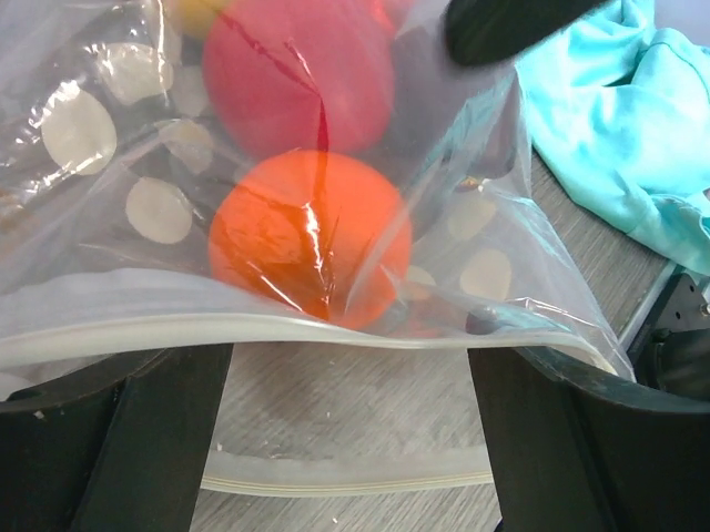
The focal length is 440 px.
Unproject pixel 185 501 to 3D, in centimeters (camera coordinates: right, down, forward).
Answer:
(-4.3, 5.9, 10.8)

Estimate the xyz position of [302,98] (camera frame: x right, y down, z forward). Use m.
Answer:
(-0.020, -0.064, 0.163)

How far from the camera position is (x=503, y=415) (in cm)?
11.3

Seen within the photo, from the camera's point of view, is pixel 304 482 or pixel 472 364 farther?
pixel 304 482

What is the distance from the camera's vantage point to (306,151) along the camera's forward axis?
0.17 m

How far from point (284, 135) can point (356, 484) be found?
156mm

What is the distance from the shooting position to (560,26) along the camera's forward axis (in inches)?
2.96

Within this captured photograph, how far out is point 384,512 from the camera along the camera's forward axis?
0.20m

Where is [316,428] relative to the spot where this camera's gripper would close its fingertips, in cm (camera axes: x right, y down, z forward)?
(-1.5, 5.5, 4.6)

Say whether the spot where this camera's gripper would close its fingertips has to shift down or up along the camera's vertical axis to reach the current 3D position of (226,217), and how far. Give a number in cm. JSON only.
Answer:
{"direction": "up", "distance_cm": 3.4}

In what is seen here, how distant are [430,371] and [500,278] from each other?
2.72 inches

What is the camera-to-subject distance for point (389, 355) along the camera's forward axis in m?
0.22

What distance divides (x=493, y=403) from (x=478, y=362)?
16 mm

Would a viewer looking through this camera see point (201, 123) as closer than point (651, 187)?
Yes

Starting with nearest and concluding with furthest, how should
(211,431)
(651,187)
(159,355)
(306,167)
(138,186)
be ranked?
1. (159,355)
2. (211,431)
3. (306,167)
4. (138,186)
5. (651,187)

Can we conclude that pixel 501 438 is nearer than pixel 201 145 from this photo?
Yes

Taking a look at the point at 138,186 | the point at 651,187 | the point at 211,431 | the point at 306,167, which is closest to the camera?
the point at 211,431

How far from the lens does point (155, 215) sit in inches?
7.03

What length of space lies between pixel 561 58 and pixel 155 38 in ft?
0.95

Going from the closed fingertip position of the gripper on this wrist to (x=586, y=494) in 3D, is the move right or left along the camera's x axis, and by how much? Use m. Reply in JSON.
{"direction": "right", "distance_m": 0.042}

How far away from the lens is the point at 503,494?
0.370 ft

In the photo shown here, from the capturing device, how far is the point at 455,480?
0.22 meters

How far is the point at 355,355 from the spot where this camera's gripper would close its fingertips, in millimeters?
70

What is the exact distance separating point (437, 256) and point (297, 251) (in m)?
0.11

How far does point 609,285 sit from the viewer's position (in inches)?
12.94

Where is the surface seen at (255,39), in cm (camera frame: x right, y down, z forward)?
(-3.7, -8.5, 16.1)

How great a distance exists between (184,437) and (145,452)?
2.0 centimetres
